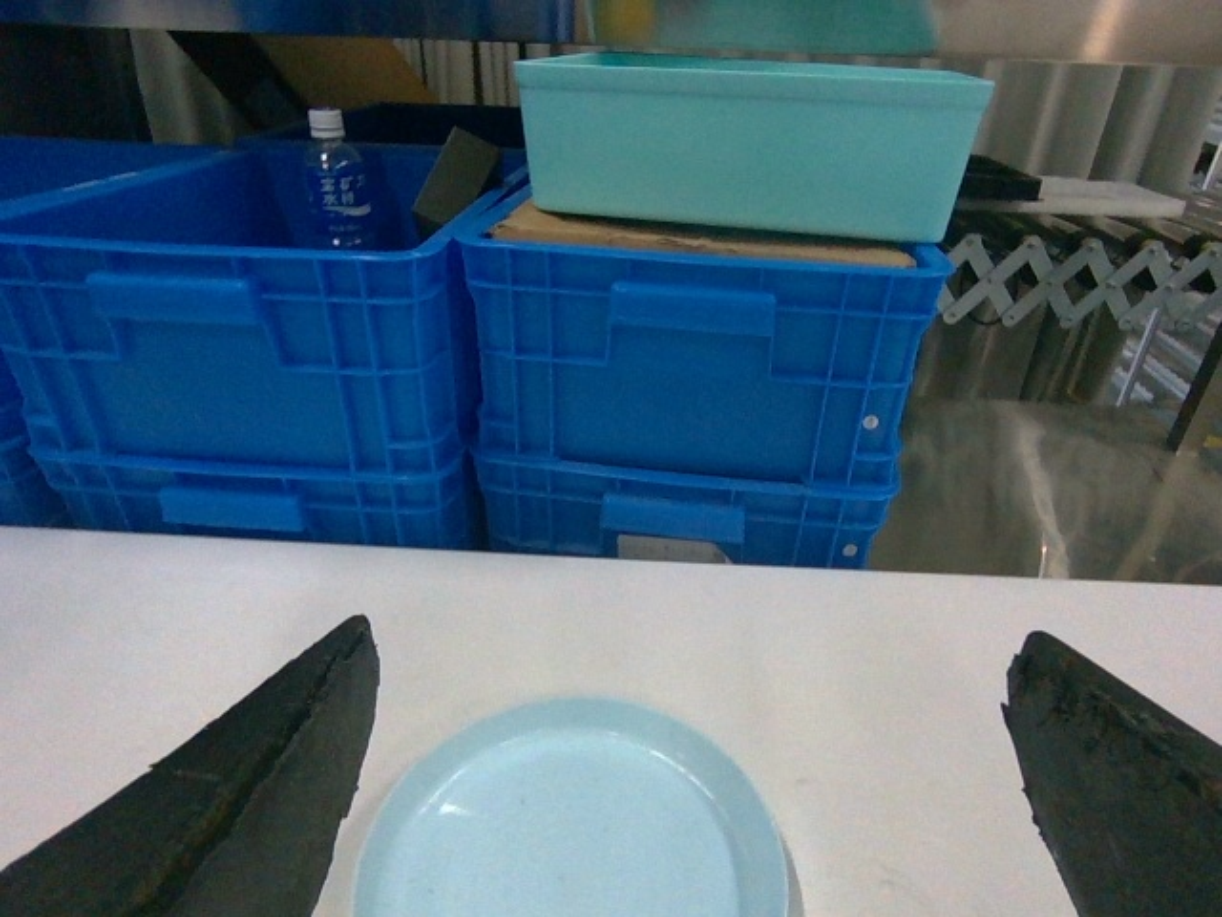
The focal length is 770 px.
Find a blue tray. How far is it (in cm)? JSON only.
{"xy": [573, 824], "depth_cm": 35.9}
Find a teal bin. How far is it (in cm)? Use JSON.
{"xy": [747, 136], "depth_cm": 51.2}
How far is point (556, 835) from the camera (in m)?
0.353
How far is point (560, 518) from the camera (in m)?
0.580
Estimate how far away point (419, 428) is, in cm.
51.9
